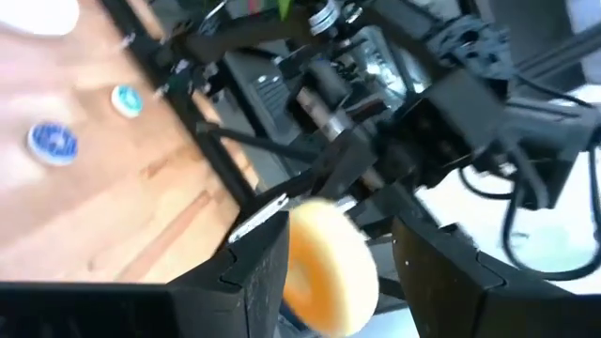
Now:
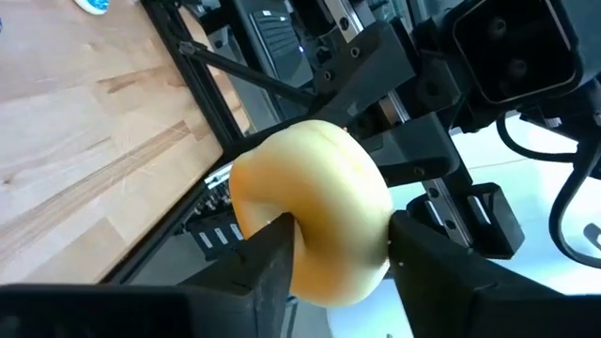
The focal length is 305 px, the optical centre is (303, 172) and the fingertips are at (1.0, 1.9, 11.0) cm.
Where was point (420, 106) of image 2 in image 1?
[389, 176]
